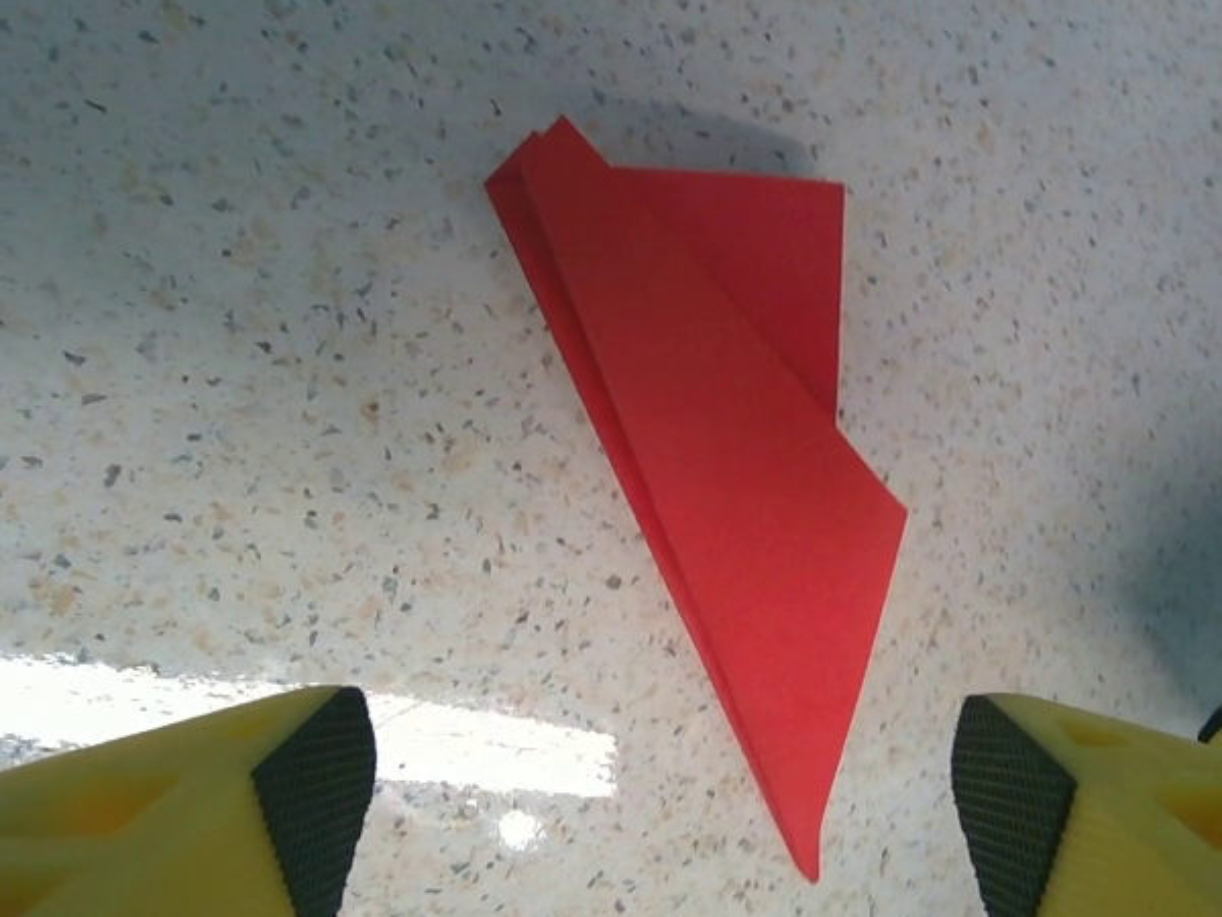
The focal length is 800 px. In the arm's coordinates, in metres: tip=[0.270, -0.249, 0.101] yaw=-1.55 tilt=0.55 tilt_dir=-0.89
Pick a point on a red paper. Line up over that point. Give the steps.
Red paper: at (685, 286)
Going straight down, the gripper lands at: (486, 537)
Gap right in the picture: about 0.041 m
Gap up in the picture: about 0.054 m
Picture right, in the arm's axes = (cos(yaw), sin(yaw)) = (cos(-1.55), sin(-1.55)) = (0.021, -1.000)
Picture up, in the arm's axes = (-sin(yaw), cos(yaw)) = (1.000, 0.021)
Move = gap right * picture right + gap up * picture up = 0.041 * (0.021, -1.000) + 0.054 * (1.000, 0.021) = (0.055, -0.040) m
Goal = tip + move = (0.270, -0.249) + (0.055, -0.040) = (0.325, -0.289) m
Distance to move = sqrt(0.055^2 + (-0.040)^2) = 0.068 m
Lined up before moving (within 0.02 m)? 0.068 >= 0.02, so no
